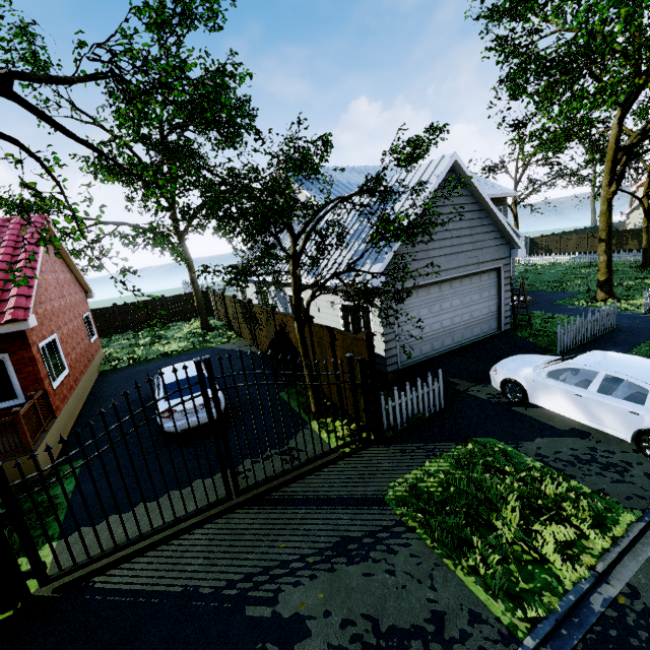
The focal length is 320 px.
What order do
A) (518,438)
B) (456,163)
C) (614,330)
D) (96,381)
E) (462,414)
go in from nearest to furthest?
1. (518,438)
2. (462,414)
3. (456,163)
4. (614,330)
5. (96,381)

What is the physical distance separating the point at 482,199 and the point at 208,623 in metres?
12.2

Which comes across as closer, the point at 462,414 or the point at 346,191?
the point at 462,414

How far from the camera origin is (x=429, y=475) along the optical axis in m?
6.37

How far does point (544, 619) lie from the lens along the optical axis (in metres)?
3.91

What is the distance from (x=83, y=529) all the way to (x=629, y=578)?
874 cm

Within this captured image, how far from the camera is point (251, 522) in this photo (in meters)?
5.82

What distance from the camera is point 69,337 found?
492 inches

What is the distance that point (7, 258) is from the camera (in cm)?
982

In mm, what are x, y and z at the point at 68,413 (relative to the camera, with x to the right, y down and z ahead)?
(-8131, 2818, 10305)

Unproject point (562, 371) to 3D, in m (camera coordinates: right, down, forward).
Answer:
(5.83, 1.14, 7.99)

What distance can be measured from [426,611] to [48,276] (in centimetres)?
1471

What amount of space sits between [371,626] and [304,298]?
453 inches

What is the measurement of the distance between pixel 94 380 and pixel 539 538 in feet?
55.1

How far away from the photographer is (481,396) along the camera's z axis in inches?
355

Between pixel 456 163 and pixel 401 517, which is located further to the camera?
pixel 456 163

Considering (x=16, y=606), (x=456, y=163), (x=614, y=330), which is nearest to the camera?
(x=16, y=606)

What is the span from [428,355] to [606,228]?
40.0 ft

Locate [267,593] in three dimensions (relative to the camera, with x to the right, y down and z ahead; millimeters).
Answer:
(-808, 3781, 4574)

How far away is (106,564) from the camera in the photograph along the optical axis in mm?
5371

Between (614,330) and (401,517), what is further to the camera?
(614,330)

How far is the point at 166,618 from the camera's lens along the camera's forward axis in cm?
443

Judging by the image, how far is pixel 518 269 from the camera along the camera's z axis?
97.1 ft
